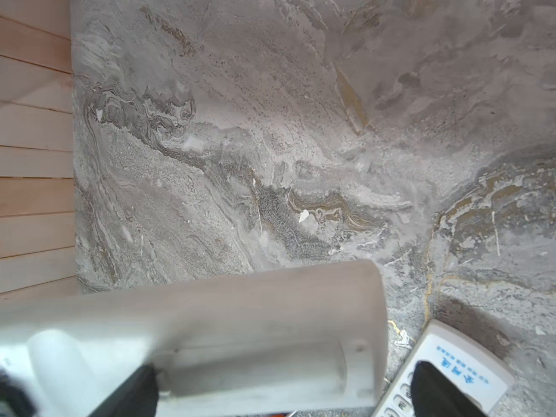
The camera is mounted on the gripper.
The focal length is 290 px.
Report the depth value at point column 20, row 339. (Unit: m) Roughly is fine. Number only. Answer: 0.09
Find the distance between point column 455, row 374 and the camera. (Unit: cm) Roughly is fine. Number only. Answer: 17
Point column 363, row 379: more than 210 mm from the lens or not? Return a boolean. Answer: False
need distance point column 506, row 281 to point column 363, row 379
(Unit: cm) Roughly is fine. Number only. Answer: 14
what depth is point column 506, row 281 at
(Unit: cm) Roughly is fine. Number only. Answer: 17
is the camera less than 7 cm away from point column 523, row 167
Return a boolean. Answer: False
